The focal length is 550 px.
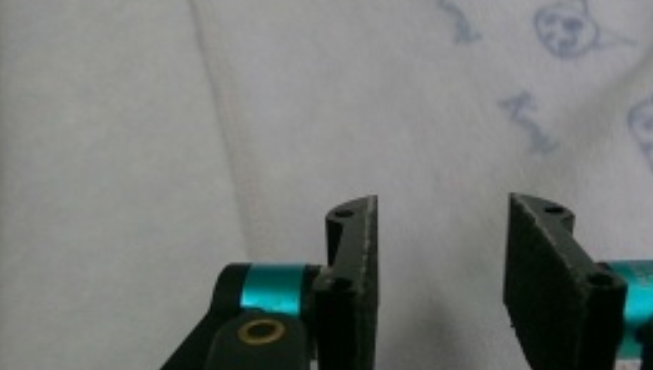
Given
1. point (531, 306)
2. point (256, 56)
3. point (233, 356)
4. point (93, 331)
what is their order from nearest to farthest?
point (233, 356), point (531, 306), point (93, 331), point (256, 56)

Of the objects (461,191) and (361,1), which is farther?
(361,1)

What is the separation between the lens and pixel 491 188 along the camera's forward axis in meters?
0.158

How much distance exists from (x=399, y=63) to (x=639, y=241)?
9.8cm

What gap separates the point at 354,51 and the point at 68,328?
0.126 meters

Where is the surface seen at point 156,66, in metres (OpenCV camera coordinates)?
(-0.061, -0.043, 0.208)

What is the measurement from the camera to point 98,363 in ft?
0.477

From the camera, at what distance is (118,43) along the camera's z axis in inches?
8.64

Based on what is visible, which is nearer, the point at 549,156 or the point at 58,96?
the point at 549,156

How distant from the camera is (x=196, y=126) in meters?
0.188

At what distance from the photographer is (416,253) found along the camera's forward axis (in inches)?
5.95

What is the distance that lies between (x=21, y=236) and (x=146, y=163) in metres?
0.042

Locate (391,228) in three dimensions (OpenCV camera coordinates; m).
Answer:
(0.019, 0.013, 0.157)

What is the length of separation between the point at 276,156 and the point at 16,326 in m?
0.087

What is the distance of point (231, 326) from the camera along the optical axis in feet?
0.233

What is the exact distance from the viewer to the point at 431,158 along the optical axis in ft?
0.549

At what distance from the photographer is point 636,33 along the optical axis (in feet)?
0.593

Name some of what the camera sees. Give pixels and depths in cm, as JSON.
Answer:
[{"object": "towel", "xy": [631, 61], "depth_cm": 17.4}]
